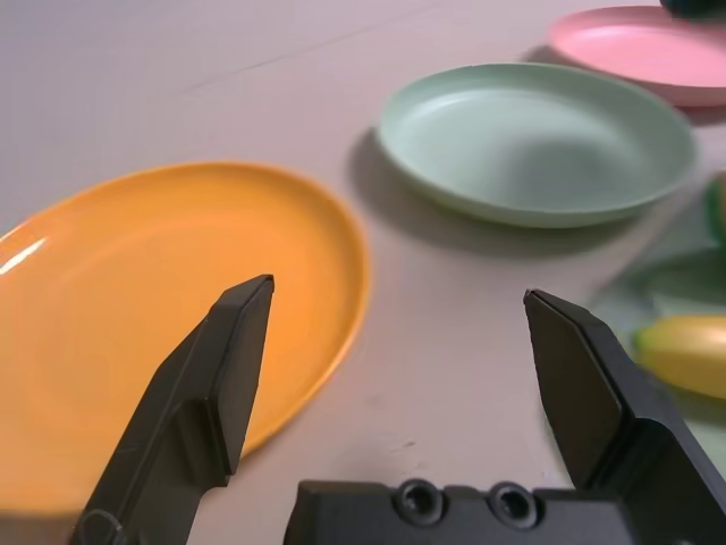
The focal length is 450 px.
- I want to know how far pixel (112, 371) is from pixel (58, 439). Report lengths in cm. Leave out the unit.
= 3.4
- What's the depth to pixel (58, 439)? Report lengths in cm. Leave out the unit.
= 17.6
- is pixel (513, 451) behind pixel (343, 160) depth-wise
= no
